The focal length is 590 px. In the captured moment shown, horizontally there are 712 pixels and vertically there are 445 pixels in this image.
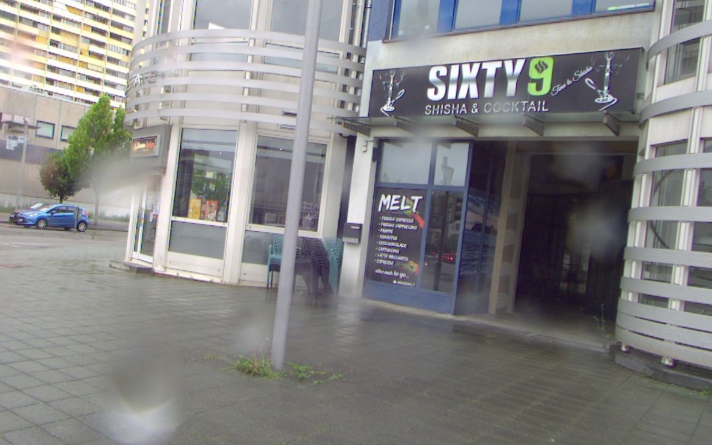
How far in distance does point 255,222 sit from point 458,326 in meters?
4.79

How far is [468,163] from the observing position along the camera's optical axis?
1094 centimetres

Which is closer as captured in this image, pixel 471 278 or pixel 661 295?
pixel 661 295

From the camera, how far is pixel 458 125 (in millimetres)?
9938

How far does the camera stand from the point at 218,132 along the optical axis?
12.5m

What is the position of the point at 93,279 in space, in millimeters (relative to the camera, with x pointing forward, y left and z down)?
(10812, 5041, 1059)

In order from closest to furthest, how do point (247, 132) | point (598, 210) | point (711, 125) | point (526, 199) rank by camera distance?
point (711, 125) → point (247, 132) → point (526, 199) → point (598, 210)

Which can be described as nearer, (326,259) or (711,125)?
(711,125)

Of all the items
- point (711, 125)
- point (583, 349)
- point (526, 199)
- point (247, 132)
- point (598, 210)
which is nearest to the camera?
point (711, 125)

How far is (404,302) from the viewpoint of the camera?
37.4ft

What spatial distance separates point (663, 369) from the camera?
286 inches

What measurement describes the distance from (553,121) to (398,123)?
2.46m

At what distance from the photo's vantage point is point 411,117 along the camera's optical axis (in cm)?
1122

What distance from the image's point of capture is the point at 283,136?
40.8 ft

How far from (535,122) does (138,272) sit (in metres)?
8.34

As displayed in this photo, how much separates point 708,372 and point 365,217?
20.4 feet

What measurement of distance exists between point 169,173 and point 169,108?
140cm

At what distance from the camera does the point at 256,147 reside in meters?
12.3

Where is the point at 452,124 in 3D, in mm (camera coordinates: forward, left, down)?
(10923, -1679, -1678)

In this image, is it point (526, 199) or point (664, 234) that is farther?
point (526, 199)

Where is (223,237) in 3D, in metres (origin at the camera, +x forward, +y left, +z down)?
(12.37, 2.82, 0.30)

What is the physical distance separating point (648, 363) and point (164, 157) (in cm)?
967

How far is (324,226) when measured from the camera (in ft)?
41.2
